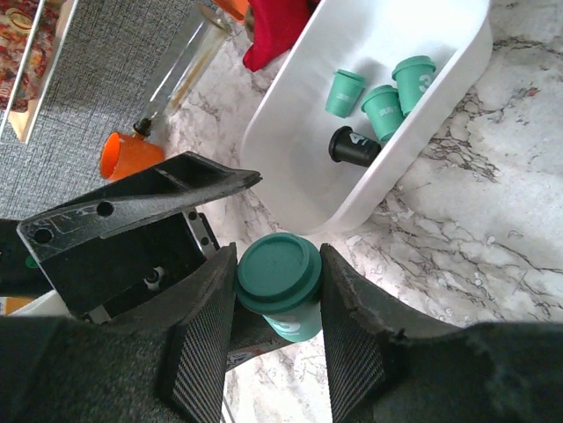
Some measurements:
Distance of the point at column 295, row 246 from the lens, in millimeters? 139 millimeters
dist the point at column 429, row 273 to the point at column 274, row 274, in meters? 0.199 meters
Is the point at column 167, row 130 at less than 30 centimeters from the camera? No
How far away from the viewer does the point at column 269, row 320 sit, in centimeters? 14.1 centimeters
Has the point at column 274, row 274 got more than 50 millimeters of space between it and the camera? Yes
